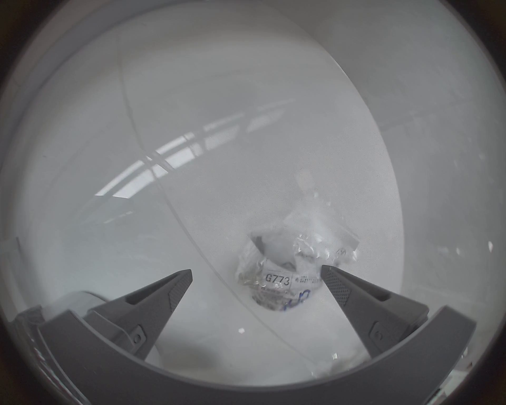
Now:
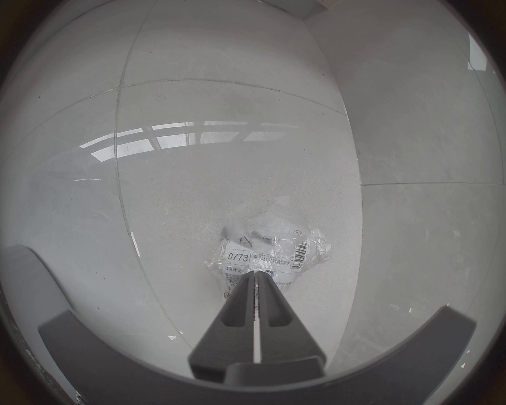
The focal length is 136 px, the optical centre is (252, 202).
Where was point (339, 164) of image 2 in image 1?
[351, 115]
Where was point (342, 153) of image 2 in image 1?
[349, 104]
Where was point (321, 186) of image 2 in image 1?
[342, 140]
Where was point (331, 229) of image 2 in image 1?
[365, 179]
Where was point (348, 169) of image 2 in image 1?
[361, 118]
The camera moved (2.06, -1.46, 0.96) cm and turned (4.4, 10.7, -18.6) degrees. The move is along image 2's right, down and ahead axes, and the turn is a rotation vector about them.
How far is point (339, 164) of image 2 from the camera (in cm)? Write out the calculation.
Same point in image 1: (351, 115)
Lens distortion: too large to triangulate
Depth by eye ≈ 25.9 cm
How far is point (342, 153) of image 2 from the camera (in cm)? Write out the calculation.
Same point in image 1: (349, 104)
Lens distortion: too large to triangulate
Depth by eye ≈ 26.5 cm
